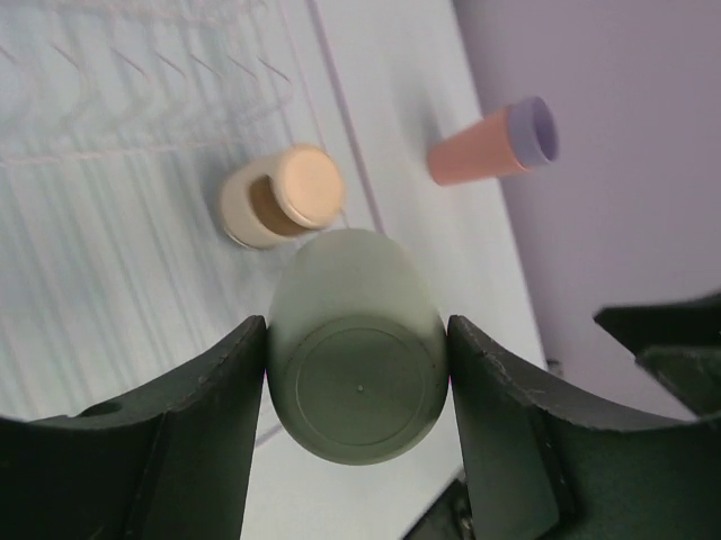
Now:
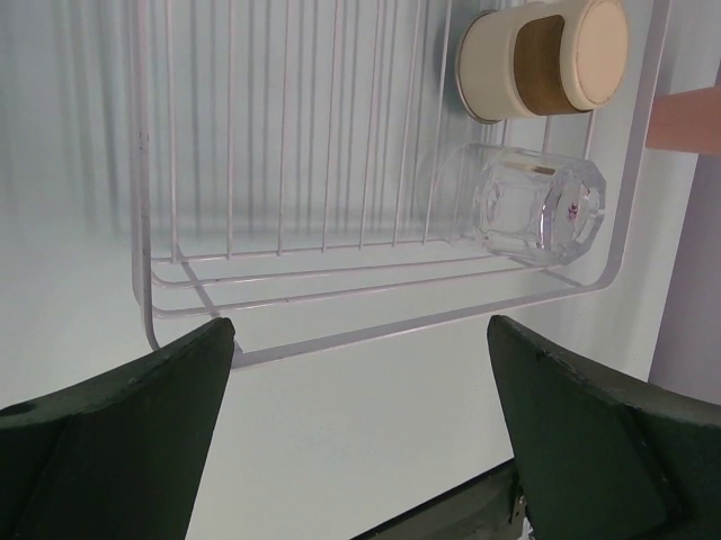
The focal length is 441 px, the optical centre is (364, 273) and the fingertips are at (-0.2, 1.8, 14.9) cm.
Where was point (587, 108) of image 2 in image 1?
[314, 226]
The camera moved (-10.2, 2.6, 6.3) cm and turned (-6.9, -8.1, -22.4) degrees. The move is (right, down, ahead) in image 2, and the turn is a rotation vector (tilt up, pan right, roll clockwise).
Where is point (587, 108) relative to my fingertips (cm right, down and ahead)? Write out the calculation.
In image 1: (314, 226)
Lens distortion: small
Without the rotation = (314, 226) rotated by (6.9, 8.1, 22.4) degrees = (407, 169)
Parallax in x = 407 - 587 = -180 px
Pixels from centre = 407 - 364 = 43 px
Depth = (focal length × move right - pixels from centre × move ahead) / parallax = (441 × (-10.2) - 43 × 6.3) / (-180) = (-4498.2 - 270.9) / (-180) = -4769.1 / (-180) = 26.5 cm
Right of the camera = (x - centre x) × depth / focal length = (587 - 364) × 26.5 / 441 = 13.4 cm
Down from the camera = (y - centre y) × depth / focal length = (108 - 273) × 26.5 / 441 = -9.9 cm
Offset = (right, down, depth) - fingertips = (13.4, -9.9, 26.5) - (-0.2, 1.8, 14.9) = (13.6, -11.7, 11.6) cm
Would closing now pinch that exact spot? no
